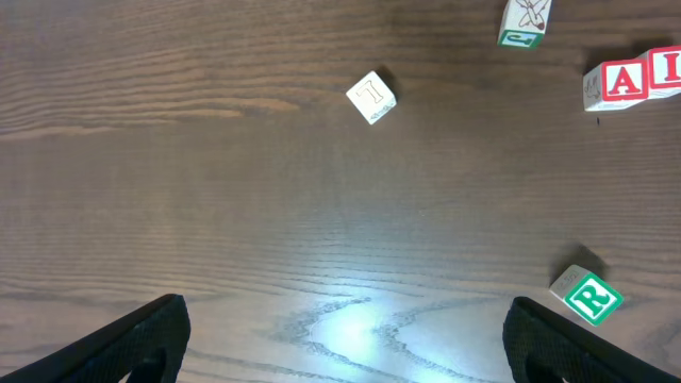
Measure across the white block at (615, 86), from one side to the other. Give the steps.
Actual size ≈ 3.7 cm
Edge pixels: (614, 62), (617, 110)
Size in the image = sqrt((617 - 614)^2 + (110 - 62)^2) = 48 px
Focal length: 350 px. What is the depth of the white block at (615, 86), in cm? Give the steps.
Distance from the camera = focal length * actual size / size in the image = 350 * 3.7 / 48 = 27.0 cm
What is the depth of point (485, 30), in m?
0.30
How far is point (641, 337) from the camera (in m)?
0.27
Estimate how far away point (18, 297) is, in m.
0.41
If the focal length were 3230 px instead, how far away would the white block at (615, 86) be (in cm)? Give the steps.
Distance from the camera = focal length * actual size / size in the image = 3230 * 3.7 / 48 = 249.0 cm
